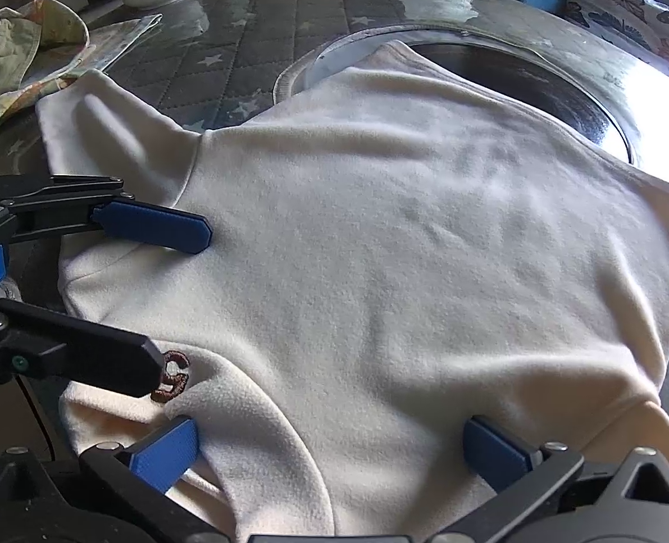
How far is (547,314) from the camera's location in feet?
0.580

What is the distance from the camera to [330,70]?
1.057 feet

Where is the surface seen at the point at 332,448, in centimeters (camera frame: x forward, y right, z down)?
(14.3, -0.1, 6.5)

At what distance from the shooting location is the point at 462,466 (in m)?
0.139

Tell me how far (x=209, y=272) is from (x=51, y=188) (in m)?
0.092

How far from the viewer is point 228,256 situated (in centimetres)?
19.4

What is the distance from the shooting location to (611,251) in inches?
7.89

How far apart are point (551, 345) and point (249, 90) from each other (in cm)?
27.3

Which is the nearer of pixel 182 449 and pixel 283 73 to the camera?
pixel 182 449

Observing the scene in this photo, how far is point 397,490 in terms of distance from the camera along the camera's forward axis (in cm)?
13.5

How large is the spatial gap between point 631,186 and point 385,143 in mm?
181

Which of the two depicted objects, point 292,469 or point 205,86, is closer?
point 292,469

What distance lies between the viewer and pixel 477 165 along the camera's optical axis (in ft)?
0.800

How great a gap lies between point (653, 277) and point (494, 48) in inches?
11.52

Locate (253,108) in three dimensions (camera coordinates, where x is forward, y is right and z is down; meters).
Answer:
(0.285, -0.058, -0.120)

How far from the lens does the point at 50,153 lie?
0.252 meters

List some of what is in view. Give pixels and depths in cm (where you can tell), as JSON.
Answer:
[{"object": "lazy-Susan ring", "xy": [582, 78]}, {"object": "floral cloth", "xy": [31, 45], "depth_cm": 34.3}, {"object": "table", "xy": [246, 33], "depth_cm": 37.7}, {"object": "cream sweatshirt", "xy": [414, 268], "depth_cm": 19.2}]

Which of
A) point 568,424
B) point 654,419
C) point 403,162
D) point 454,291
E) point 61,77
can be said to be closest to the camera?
point 654,419
